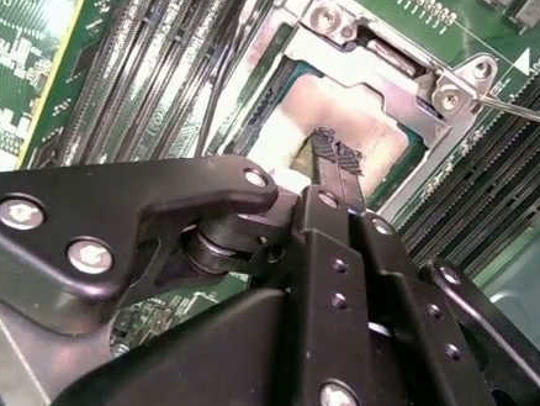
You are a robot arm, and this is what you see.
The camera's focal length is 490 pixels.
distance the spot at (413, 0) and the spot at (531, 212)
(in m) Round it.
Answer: About 0.09 m.
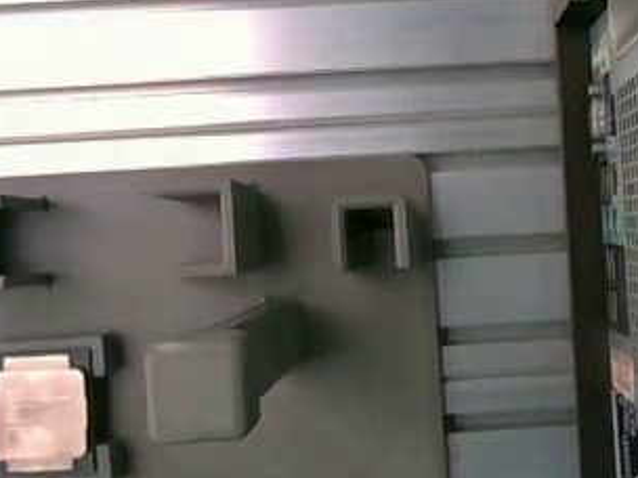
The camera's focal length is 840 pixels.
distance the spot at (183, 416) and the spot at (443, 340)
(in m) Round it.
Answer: About 0.17 m.
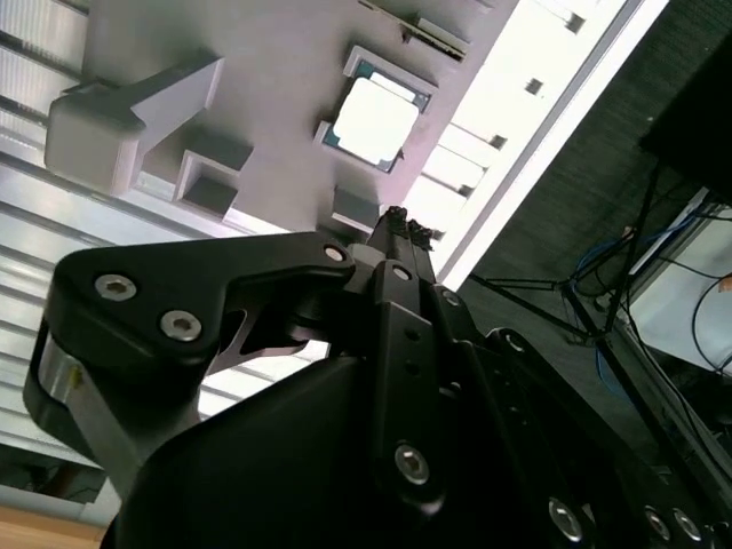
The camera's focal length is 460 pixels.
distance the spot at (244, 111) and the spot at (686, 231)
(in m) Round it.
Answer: About 1.23 m.
